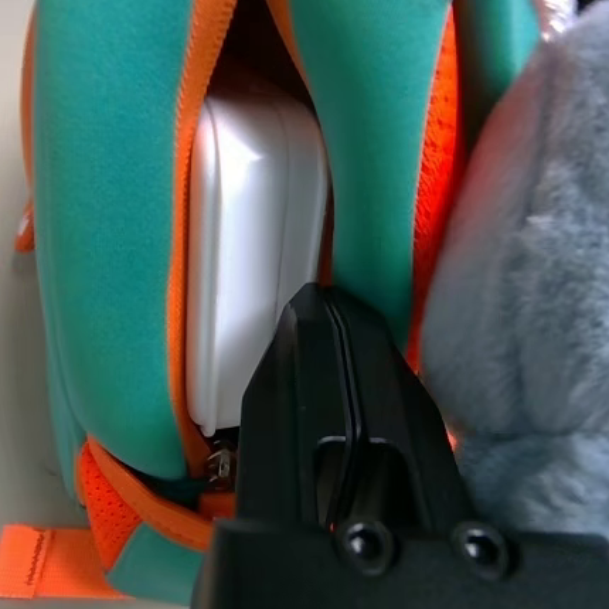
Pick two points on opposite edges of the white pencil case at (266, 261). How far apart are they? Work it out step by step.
Actual size ≈ 2.9 cm
Opposite edges: (188, 260), (317, 263)
Apparent size = √((317 - 188)² + (263 - 260)²) = 129 px
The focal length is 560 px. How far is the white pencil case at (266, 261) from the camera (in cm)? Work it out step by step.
Depth = focal length × actual size / apparent size = 560 × 2.9 / 129 = 12.6 cm
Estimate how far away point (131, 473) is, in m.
0.138
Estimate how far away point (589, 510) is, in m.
0.073
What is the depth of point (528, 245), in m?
0.086
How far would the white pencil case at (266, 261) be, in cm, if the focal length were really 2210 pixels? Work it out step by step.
Depth = focal length × actual size / apparent size = 2210 × 2.9 / 129 = 49.7 cm
